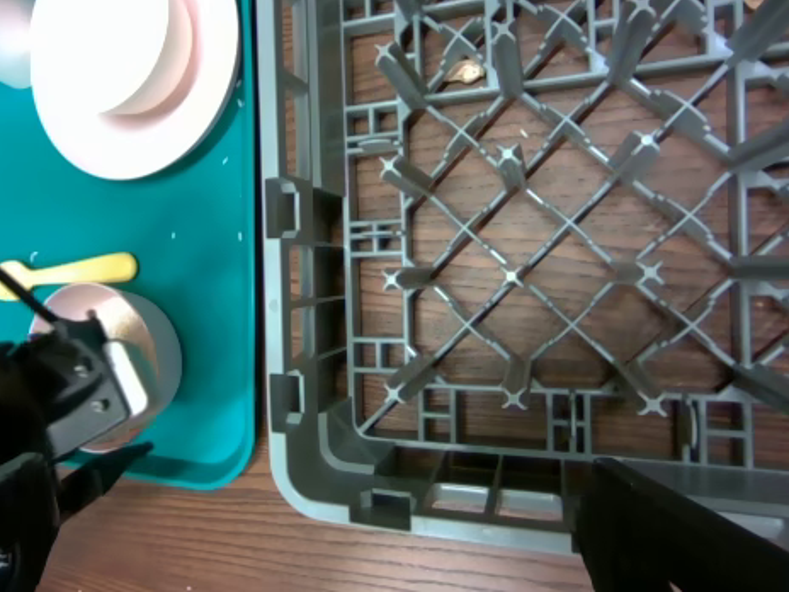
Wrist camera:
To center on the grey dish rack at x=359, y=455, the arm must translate right.
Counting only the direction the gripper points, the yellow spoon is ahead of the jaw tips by 311 mm.
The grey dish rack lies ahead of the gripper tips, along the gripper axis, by 173 mm.
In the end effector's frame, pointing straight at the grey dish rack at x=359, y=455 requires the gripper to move down.
